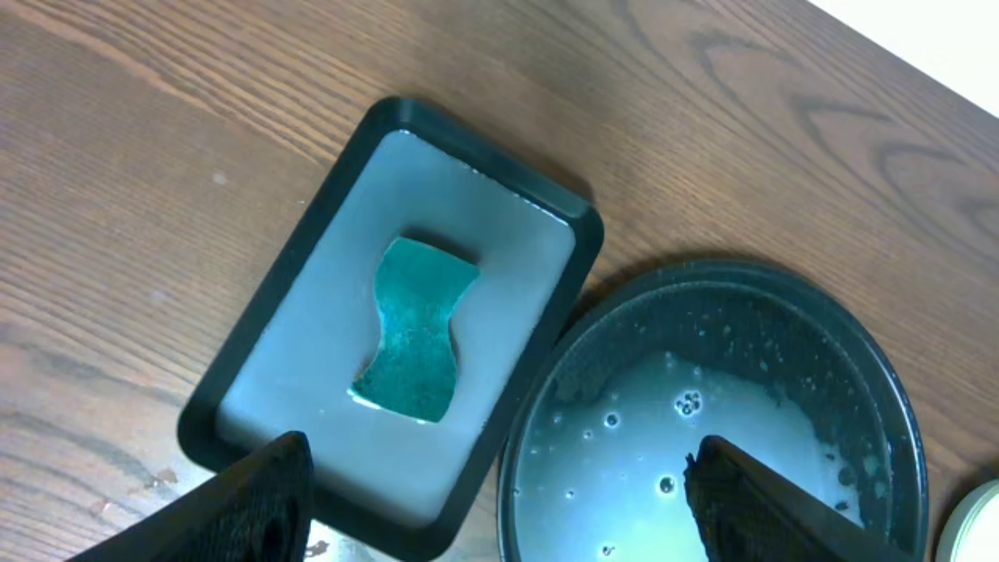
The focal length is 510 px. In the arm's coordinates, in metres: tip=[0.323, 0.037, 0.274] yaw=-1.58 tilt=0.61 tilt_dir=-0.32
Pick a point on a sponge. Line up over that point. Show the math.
Sponge: at (408, 381)
Where the gripper would land: (421, 374)
Gap right in the image ≈ -0.009 m
Gap up in the image ≈ -0.005 m
Image right, in the arm's axes = (cos(yaw), sin(yaw)) = (cos(-1.58), sin(-1.58)) = (-0.009, -1.000)
Image up, in the arm's axes = (-sin(yaw), cos(yaw)) = (1.000, -0.009)
Move = gap right * image right + gap up * image up = -0.009 * (-0.009, -1.000) + (-0.005) * (1.000, -0.009) = (-0.005, 0.009) m
Target = tip + move = (0.323, 0.037) + (-0.005, 0.009) = (0.318, 0.046) m
Distance to move = sqrt((-0.005)^2 + 0.009^2) = 0.010 m
Lined up to begin with (within 0.02 m)? 0.010 < 0.02, so yes
